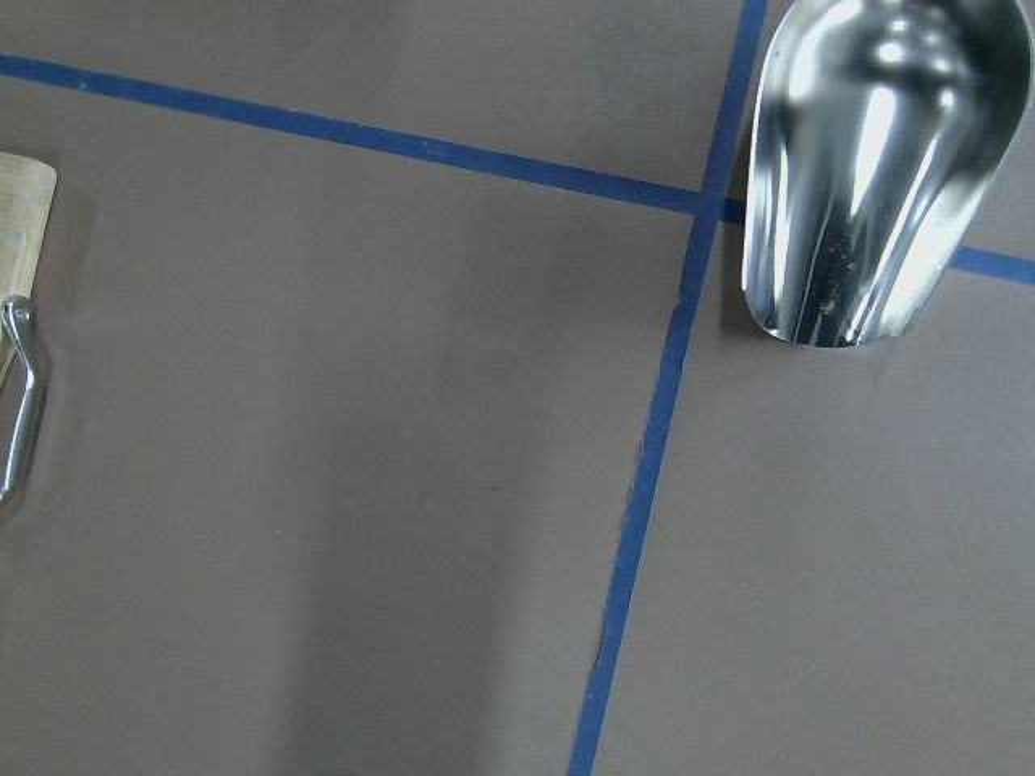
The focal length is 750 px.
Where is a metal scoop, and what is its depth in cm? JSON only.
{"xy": [882, 162], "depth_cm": 28.8}
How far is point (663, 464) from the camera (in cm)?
31.8
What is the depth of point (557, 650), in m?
0.319
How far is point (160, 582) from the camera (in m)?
0.332
